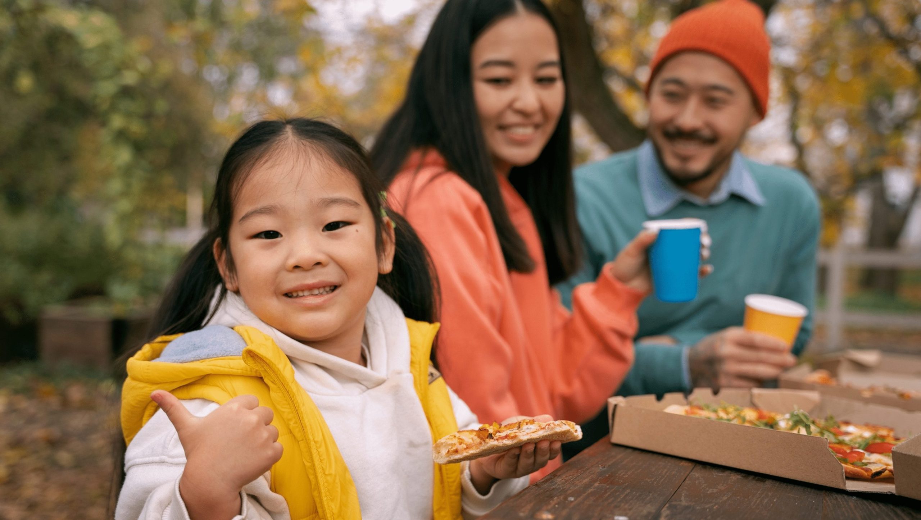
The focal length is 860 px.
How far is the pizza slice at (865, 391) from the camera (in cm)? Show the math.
Opposite edges: (811, 373), (920, 398)
Real size ≈ 11.5 cm
Size in pixels = √((920 - 811)² + (398 - 373)²) = 112 px
Distance = focal length · real size / size in pixels = 860 · 11.5 / 112 = 88.3 cm
